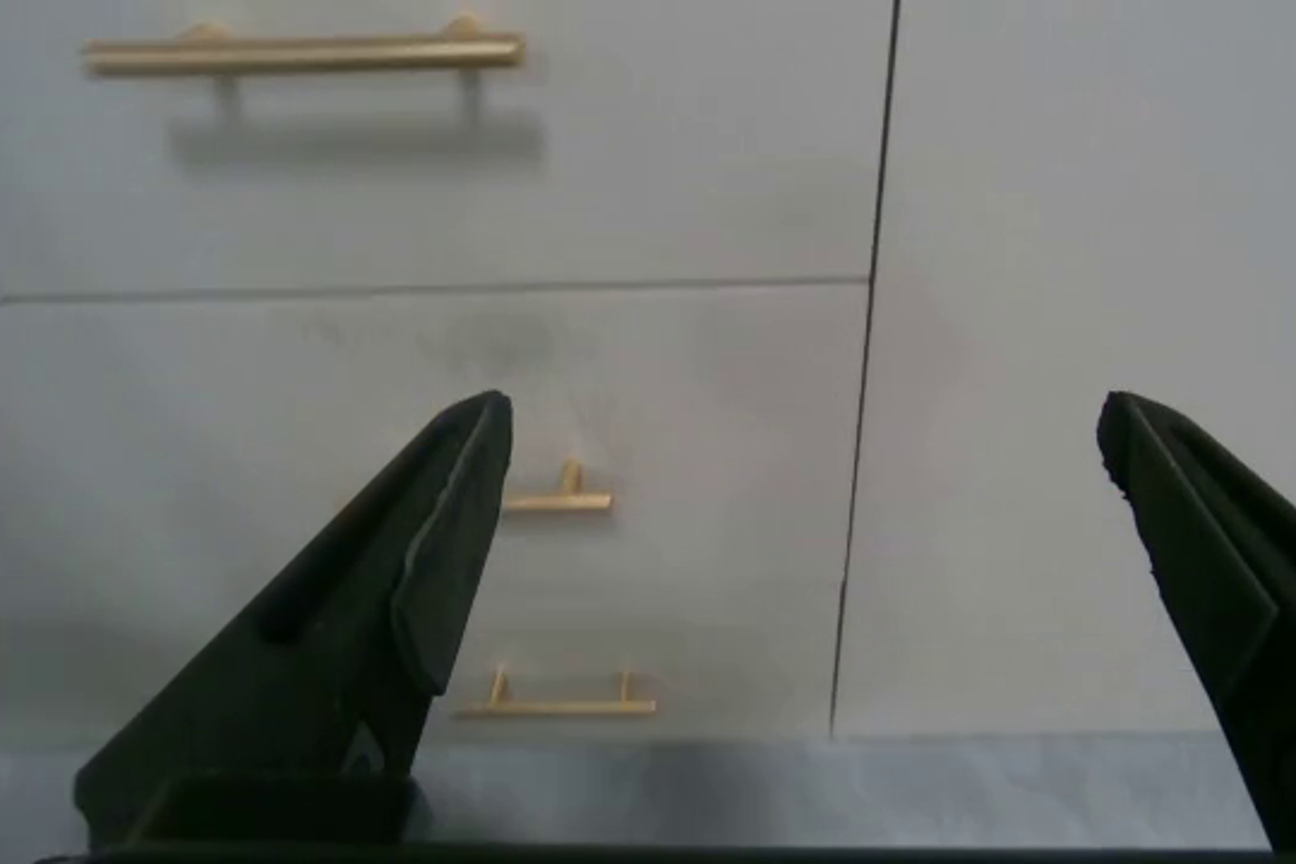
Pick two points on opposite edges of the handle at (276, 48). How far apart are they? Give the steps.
Real size ≈ 14.3 cm
Opposite edges: (82, 54), (524, 41)
Size in the image = √((524 - 82)² + (54 - 41)²) = 442 px
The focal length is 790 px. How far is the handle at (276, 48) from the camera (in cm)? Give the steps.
Distance = focal length · real size / size in the image = 790 · 14.3 / 442 = 25.6 cm
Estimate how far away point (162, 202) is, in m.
0.322
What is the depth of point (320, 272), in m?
0.348
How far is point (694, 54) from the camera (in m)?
0.288
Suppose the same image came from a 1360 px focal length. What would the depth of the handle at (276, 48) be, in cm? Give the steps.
Distance = focal length · real size / size in the image = 1360 · 14.3 / 442 = 44.0 cm
